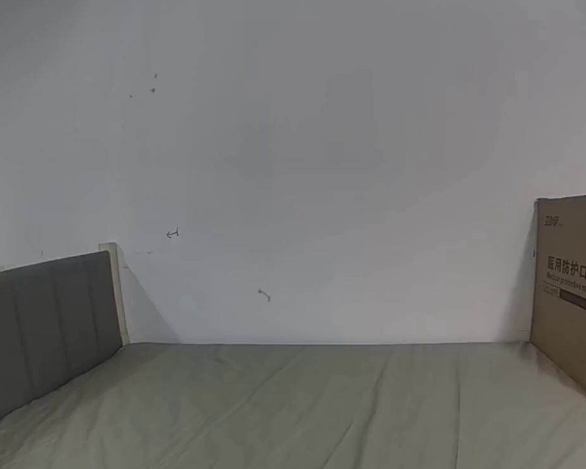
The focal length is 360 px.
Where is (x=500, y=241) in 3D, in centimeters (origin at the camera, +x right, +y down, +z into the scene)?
(66.8, 0.3, 105.1)

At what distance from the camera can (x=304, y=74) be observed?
3.824 ft

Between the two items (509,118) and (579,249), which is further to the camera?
(509,118)

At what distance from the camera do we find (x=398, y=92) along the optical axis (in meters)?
1.104

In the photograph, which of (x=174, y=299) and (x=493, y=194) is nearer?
(x=493, y=194)

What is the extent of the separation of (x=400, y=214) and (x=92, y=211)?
1.176m

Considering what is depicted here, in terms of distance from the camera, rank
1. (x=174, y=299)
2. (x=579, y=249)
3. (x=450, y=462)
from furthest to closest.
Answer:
(x=174, y=299) → (x=579, y=249) → (x=450, y=462)

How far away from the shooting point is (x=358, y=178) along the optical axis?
114.2 centimetres

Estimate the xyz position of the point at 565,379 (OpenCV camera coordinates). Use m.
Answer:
(0.693, 0.350, 0.689)

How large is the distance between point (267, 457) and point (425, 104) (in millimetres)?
1081

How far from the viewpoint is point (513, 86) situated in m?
1.018

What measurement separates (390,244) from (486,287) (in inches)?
14.08

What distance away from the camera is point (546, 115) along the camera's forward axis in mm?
993

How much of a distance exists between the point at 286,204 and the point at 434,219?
0.476m

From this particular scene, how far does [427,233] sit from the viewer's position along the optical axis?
43.41 inches

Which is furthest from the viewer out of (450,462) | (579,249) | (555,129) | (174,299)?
(174,299)

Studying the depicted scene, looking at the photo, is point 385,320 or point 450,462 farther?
point 385,320

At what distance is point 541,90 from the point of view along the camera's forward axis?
994 millimetres

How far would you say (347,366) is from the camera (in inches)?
36.93

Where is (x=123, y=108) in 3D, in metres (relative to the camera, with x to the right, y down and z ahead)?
(-0.672, -0.512, 1.316)

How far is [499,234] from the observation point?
3.451 ft

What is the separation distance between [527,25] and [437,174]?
2.246 ft

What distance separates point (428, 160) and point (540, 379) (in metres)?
0.736
